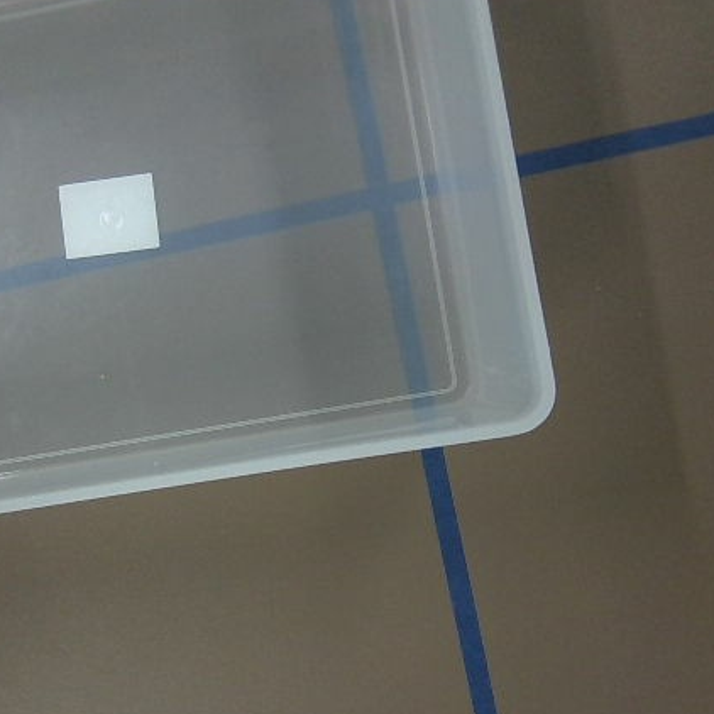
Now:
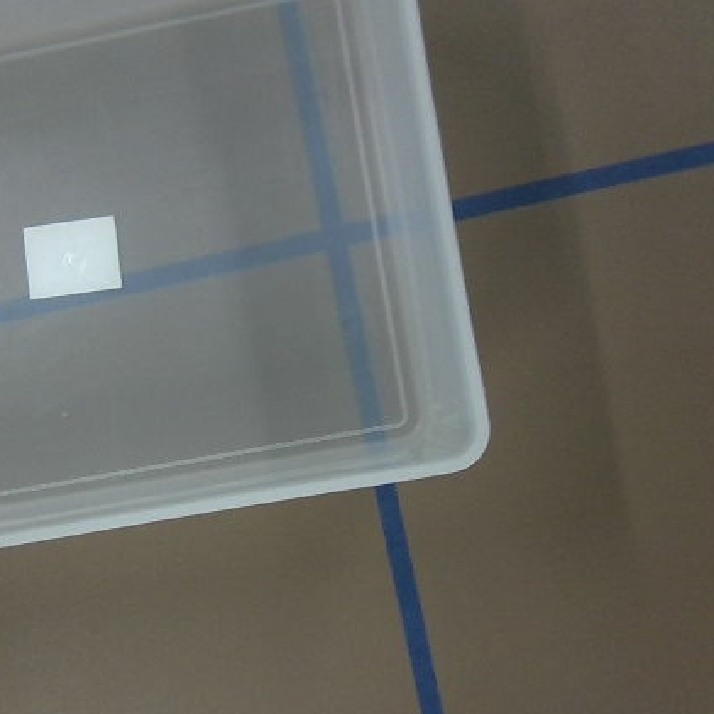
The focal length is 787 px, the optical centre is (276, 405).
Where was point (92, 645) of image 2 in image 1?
[129, 611]
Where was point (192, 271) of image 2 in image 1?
[232, 231]
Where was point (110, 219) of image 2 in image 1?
[148, 177]
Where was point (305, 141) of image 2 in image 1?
[350, 95]
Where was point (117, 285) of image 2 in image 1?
[156, 244]
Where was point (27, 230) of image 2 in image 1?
[63, 188]
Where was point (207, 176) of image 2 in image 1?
[248, 132]
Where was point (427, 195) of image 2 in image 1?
[488, 147]
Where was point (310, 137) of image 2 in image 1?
[356, 91]
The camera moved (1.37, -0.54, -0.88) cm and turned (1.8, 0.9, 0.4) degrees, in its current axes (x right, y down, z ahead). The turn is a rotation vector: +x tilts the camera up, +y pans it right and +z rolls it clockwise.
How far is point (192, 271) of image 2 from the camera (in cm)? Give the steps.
Match in image 1: (232, 231)
Lens distortion: small
Corrected for the turn = (232, 231) rotated by (-1.8, -0.9, -0.4) degrees = (219, 257)
Disparity in x = 219 - 192 = 27 px
Pixels from centre = 219 - 276 = -57 px
Depth = (focal length × move right - pixels from centre × move ahead) / disparity = (787 × 1.37 - (-57) × (-0.88)) / 27 = (1078.19 - 50.16) / 27 = 1028.03 / 27 = 38.1 cm
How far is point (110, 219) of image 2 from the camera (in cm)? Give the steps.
Match in image 1: (148, 177)
Lens distortion: small
Corrected for the turn = (148, 177) rotated by (-1.8, -0.9, -0.4) degrees = (135, 204)
Disparity in x = 135 - 110 = 25 px
Pixels from centre = 135 - 276 = -141 px
Depth = (focal length × move right - pixels from centre × move ahead) / disparity = (787 × 1.37 - (-141) × (-0.88)) / 25 = (1078.19 - 124.08) / 25 = 954.11 / 25 = 38.2 cm
